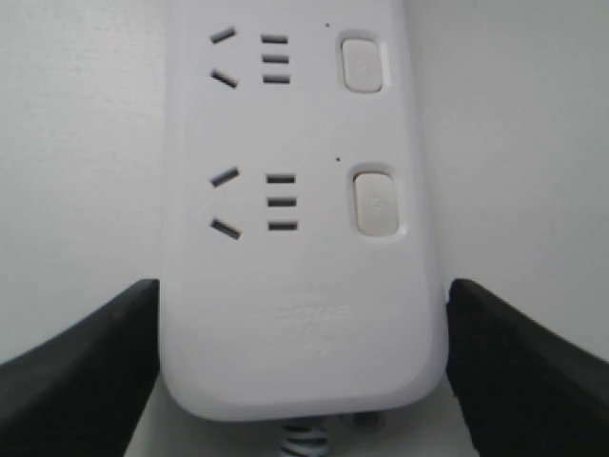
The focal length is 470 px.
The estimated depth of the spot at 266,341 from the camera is 10.9 cm.
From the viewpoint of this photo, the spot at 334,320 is 11.3 cm away.
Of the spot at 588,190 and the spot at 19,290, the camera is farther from the spot at 588,190.
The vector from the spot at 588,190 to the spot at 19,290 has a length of 18.6 cm.
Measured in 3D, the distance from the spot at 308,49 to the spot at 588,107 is 11.4 cm.
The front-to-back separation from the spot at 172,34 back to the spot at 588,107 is 4.2 cm.
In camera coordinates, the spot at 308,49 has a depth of 13.7 cm.
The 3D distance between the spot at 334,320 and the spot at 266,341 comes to 1.7 cm.
